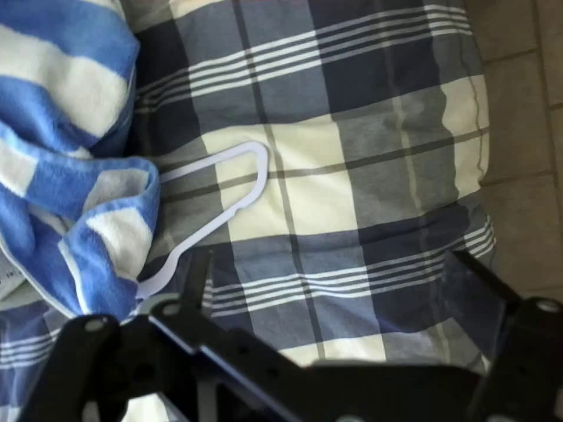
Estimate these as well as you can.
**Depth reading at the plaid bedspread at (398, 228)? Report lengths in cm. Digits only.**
52

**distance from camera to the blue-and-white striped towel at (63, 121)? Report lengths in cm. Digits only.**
43

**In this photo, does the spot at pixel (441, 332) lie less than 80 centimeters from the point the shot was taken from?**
Yes

